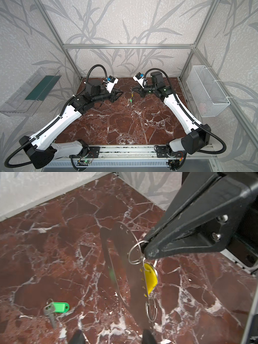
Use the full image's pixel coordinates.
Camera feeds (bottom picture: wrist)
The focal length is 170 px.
Query: How far off is the yellow tag at (149, 278) from whoever took this picture in inches? A rough figure will do.
Result: 6 inches
Query: How far off is the green-tagged key at (57, 308) from whoever took this picture in inches? A rough figure will do.
Result: 16 inches
Query: Which way is the green-tagged key at (57, 308) from the fingertips, left or right, and how far in inches? A rough figure will do.
Result: 5 inches left
Query: In image terms, is the yellow tag at (149, 278) left of the end effector? (yes/no)
Result: no
